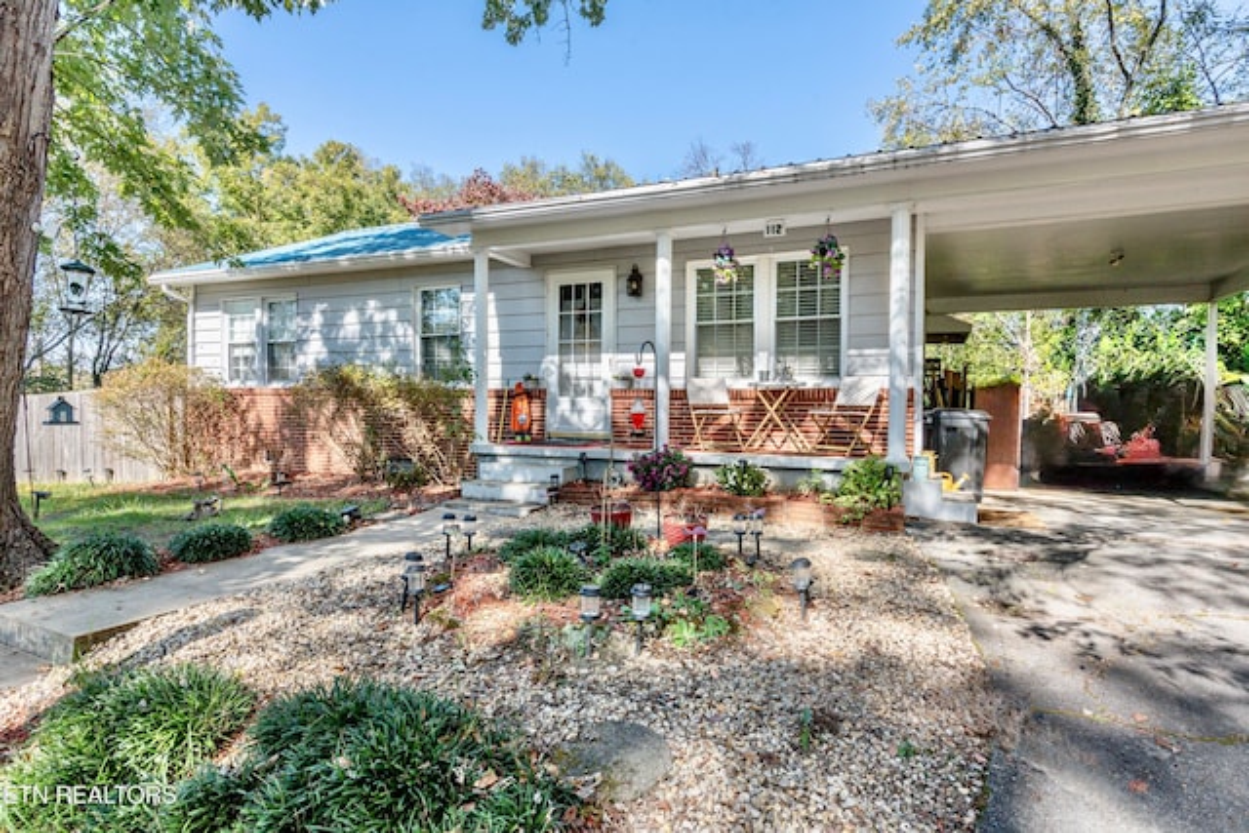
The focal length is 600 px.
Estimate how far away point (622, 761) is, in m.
2.131
